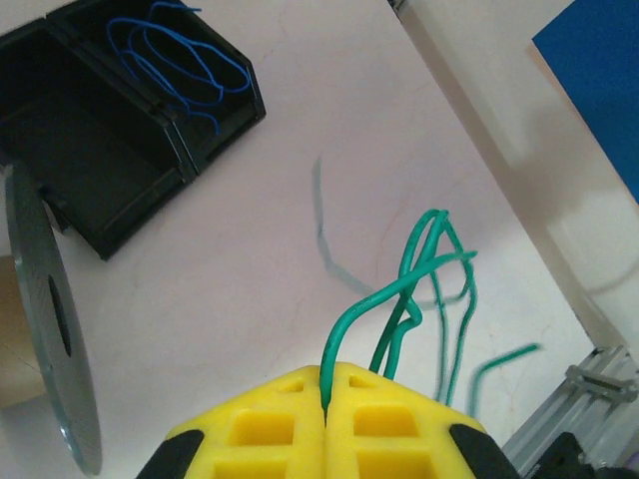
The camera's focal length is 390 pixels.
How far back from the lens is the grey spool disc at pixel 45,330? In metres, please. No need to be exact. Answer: 0.18 metres
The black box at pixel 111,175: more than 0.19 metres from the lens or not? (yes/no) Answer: Yes
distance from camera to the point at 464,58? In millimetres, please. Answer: 686 millimetres
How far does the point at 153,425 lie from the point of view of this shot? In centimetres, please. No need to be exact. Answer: 34 centimetres
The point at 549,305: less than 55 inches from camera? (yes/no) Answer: Yes
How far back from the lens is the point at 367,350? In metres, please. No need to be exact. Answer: 0.44 metres
